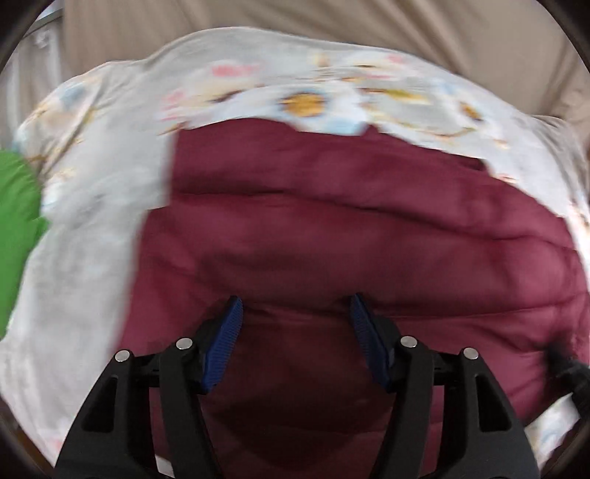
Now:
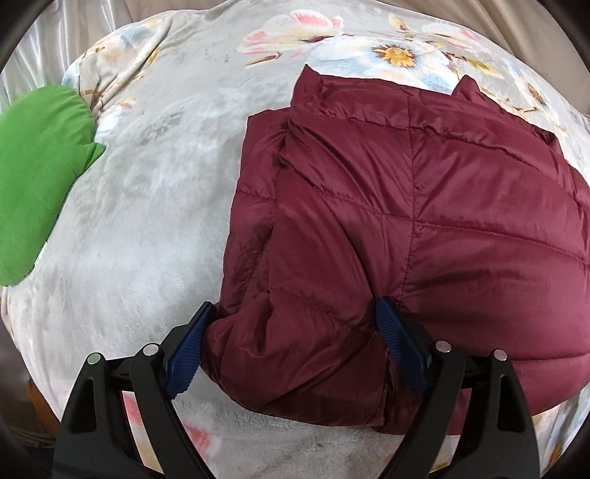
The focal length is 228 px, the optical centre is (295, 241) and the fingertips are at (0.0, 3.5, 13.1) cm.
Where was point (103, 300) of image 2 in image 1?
[64, 370]
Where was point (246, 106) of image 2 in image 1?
[151, 193]
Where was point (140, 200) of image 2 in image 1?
[76, 289]
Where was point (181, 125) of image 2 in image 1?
[102, 211]
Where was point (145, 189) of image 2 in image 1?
[78, 279]
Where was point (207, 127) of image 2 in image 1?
[121, 217]
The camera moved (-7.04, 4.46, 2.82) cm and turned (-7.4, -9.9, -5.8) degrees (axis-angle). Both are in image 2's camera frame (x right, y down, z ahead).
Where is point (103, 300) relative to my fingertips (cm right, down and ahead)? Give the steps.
Match in image 1: (64, 370)
Lens distortion: too large to triangulate
Depth ≈ 13.8 cm
Right of the camera ≈ -16.4 cm
Down from the camera ≈ 5.1 cm
Offset = (right, down, depth) - fingertips = (-16.4, 5.1, 13.8) - (0.0, 3.5, 13.1) = (-16.4, 1.6, 0.7) cm
Between the fingers? no
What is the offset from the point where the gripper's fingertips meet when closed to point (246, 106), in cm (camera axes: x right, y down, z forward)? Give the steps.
Match in image 1: (151, 193)
Lens distortion: too large to triangulate
Depth ≈ 21.2 cm
Right of the camera ≈ -5.3 cm
Down from the camera ≈ -14.7 cm
Offset = (right, down, depth) - fingertips = (-5.3, -14.7, 21.2) - (0.0, 3.5, 13.1) = (-5.3, -18.2, 8.1) cm
Between the fingers? no
